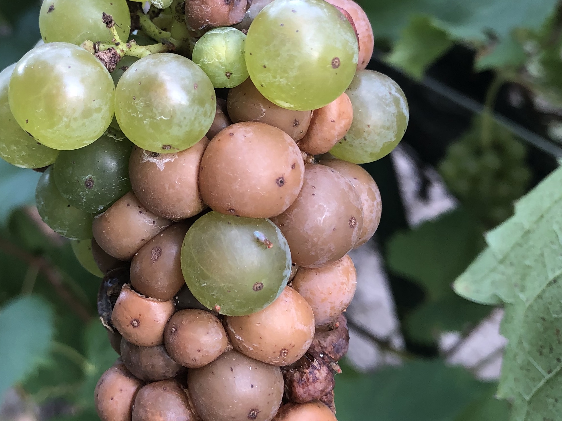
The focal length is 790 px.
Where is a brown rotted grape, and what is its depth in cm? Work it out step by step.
Location: (250, 171)
Edges: (198, 180), (303, 162)
Span in pixels = √((303 − 198)² + (180 − 162)²) = 107 px
Physical span ≈ 1.6 cm
Depth = focal length × physical span ÷ span in pixels = 790 × 1.6 ÷ 107 = 11.8 cm
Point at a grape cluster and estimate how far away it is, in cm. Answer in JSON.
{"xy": [206, 199], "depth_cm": 12.0}
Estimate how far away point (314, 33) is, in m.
0.12
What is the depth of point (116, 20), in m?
0.13
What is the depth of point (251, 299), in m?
0.12
